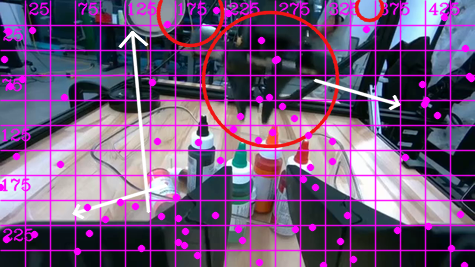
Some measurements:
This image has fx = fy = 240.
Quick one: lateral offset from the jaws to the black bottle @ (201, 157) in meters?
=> Best guess: 0.058 m to the left.
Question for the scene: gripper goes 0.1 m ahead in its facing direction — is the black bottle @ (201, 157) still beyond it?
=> Yes
